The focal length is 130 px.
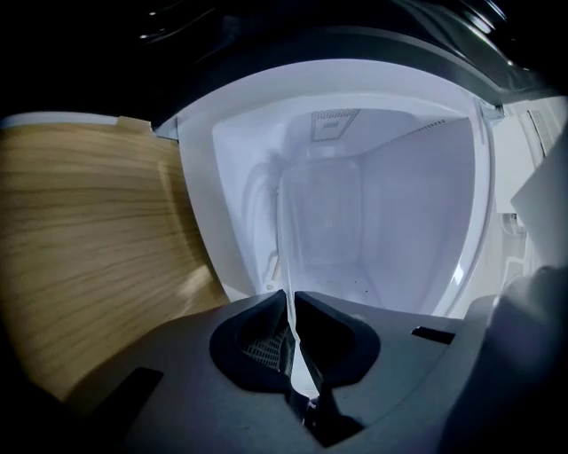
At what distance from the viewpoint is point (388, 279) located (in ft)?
0.692

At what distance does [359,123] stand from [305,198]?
215 mm

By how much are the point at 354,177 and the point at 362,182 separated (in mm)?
22

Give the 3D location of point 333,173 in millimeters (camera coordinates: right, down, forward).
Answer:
(111, -123, 301)

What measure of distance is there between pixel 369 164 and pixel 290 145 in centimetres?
17.6

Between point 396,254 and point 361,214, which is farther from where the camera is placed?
point 361,214

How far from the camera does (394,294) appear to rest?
7.20 inches

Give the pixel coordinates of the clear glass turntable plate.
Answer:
[287, 239]

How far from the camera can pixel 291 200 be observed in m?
0.325

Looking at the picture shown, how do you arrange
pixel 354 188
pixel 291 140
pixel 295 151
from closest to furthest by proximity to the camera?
pixel 291 140, pixel 295 151, pixel 354 188

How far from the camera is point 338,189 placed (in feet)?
1.018

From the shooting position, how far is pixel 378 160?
21.3 cm

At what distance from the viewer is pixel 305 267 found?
36.9cm

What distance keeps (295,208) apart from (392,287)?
273mm

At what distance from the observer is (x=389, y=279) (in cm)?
20.9

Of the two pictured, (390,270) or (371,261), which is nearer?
(390,270)

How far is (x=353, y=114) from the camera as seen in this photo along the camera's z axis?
4.62 inches

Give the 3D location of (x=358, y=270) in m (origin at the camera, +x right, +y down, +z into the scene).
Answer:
(0.183, 0.117, 0.312)
